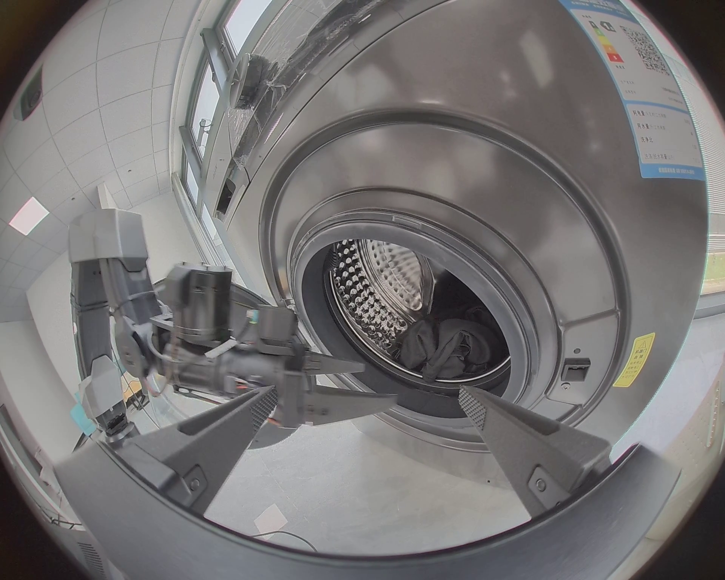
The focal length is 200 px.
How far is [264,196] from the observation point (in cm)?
20.0

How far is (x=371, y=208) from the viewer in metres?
0.141

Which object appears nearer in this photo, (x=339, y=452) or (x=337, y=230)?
(x=337, y=230)

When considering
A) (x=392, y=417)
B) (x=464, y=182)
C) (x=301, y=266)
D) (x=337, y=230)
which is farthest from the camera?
(x=392, y=417)

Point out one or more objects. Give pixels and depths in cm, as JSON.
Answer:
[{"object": "clothes", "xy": [445, 348], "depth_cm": 30.8}]

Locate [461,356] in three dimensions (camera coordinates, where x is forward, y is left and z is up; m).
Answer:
(0.284, -0.156, -0.106)

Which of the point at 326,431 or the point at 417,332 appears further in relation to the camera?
the point at 326,431

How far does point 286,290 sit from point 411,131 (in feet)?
0.931

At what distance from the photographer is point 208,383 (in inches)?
4.89

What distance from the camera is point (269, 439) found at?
0.369m

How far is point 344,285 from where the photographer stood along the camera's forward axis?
374 mm

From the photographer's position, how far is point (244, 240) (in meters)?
0.300

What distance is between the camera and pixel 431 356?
32.7 cm

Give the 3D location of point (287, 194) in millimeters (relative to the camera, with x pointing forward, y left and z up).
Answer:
(183, 78, 98)

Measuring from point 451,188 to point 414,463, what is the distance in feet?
2.098

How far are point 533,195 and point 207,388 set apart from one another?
255 mm

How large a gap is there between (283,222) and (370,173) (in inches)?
5.27

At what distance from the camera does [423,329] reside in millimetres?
352
